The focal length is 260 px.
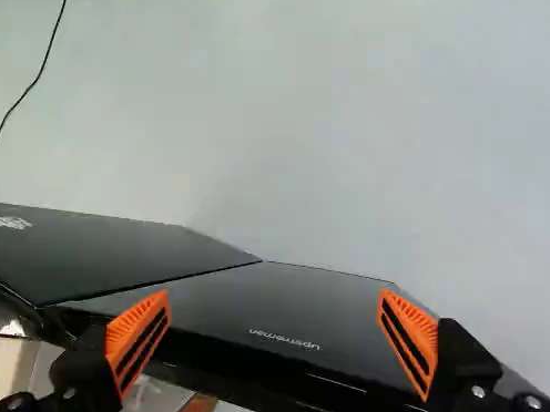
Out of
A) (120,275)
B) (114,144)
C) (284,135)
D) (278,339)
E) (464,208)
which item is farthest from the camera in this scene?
(114,144)

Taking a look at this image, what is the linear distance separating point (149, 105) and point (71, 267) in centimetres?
108.6

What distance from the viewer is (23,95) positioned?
1.475 meters

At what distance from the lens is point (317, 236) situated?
976mm

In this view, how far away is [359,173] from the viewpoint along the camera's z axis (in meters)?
0.973

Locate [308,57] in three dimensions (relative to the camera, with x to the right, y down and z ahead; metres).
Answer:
(0.129, -0.562, 1.089)

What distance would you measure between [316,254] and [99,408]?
0.901m

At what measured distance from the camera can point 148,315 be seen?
0.479ft

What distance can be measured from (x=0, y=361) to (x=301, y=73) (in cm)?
113.6

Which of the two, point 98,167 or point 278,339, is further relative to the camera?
point 98,167

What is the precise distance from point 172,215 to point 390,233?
87.1 cm

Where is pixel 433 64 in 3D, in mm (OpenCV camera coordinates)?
(537, -476, 966)

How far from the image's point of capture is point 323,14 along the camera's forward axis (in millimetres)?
1099

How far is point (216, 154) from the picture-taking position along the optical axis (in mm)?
1127

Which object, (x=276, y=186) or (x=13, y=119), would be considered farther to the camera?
(x=13, y=119)

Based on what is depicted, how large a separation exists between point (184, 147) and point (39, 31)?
3.921 ft

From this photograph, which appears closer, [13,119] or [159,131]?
[159,131]

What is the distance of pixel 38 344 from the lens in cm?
25.8

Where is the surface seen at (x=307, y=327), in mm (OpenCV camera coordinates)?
(37, 136, 283)

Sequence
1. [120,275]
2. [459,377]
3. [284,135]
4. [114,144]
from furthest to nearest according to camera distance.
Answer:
[114,144] > [284,135] > [120,275] > [459,377]

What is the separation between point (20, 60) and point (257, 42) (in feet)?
4.613

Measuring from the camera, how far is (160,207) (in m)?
1.160

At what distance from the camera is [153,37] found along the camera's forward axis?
1.298 metres
